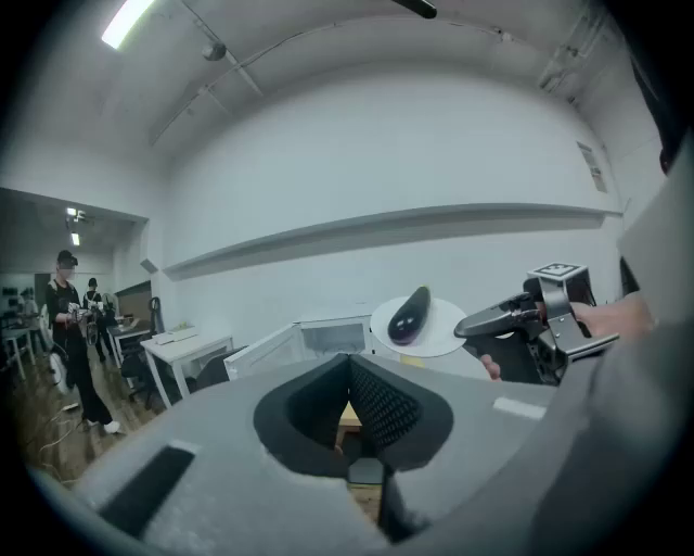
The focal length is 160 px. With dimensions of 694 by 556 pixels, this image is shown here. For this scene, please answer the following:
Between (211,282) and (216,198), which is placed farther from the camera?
(211,282)

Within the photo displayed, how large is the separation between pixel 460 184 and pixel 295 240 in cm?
115.0

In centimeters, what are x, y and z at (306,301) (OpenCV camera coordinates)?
(-29.9, 17.4, 111.3)

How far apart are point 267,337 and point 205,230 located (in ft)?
4.127

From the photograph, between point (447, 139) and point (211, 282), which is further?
point (211, 282)

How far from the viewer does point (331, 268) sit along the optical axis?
43.07 inches

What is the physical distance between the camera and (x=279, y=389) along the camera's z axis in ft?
0.204

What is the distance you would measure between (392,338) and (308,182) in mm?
1052

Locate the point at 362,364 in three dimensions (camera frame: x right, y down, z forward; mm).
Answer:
(8, 51, 88)

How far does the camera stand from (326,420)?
0.257 ft

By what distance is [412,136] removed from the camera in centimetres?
82.0

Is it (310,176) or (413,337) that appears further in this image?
(310,176)

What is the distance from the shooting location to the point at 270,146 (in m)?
1.012

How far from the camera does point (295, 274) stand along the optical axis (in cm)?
113.6

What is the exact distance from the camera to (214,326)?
1271 mm

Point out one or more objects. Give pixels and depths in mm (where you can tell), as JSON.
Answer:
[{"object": "person", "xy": [71, 326]}, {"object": "plate", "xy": [428, 330], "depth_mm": 232}]

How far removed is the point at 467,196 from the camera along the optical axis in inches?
31.07

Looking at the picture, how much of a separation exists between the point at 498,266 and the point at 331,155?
1.358 m
